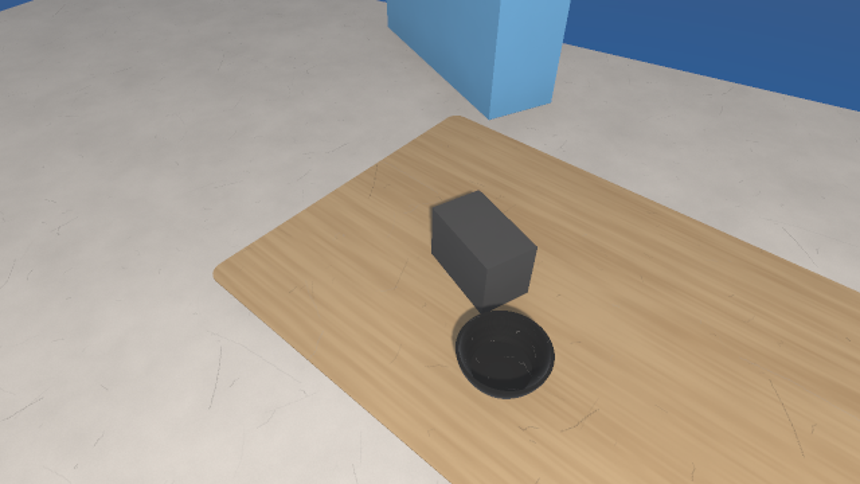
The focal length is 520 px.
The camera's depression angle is 45°.
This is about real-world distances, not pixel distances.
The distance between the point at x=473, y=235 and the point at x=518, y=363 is 7.9 centimeters.
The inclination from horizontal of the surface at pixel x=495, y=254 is 0°.
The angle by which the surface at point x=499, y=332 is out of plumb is 28°.
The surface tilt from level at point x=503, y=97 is 90°.
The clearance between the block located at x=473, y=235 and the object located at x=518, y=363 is 1.4 centimeters.
